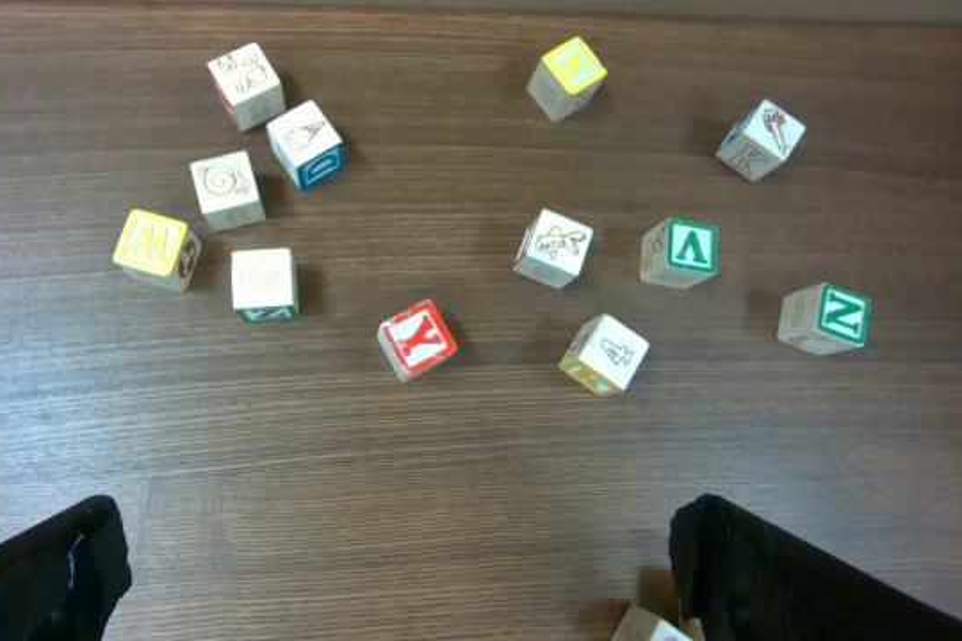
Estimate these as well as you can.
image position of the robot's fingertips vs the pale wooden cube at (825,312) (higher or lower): lower
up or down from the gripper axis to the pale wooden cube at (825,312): down
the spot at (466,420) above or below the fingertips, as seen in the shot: above
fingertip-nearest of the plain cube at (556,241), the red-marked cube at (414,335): the red-marked cube
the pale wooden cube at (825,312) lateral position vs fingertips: 0.230 metres to the right
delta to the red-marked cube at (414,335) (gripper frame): 0.003 metres to the right, then 0.062 metres down, then 0.188 metres forward
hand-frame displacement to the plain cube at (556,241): 0.079 metres to the right, then 0.025 metres down, then 0.228 metres forward
